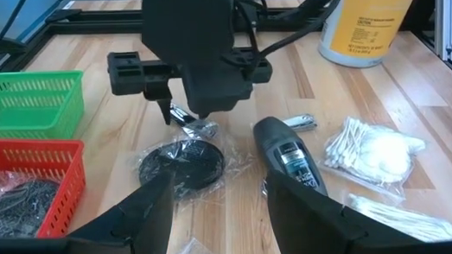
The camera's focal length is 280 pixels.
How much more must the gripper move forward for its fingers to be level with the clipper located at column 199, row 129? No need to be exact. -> About 248 millimeters
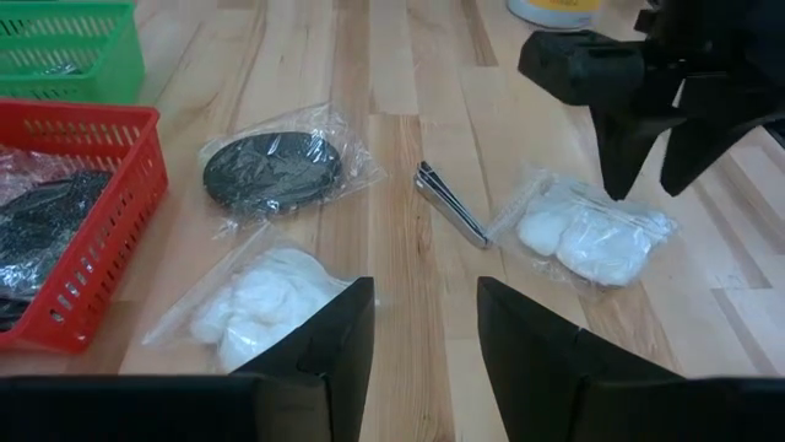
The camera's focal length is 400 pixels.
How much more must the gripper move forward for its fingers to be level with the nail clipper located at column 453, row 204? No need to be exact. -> About 167 millimeters
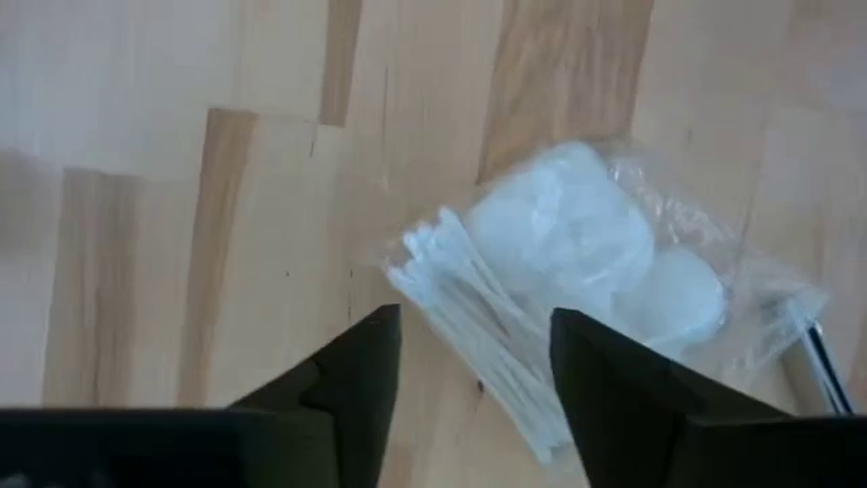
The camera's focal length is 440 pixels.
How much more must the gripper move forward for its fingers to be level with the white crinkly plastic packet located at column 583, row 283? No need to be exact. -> About 18 millimeters
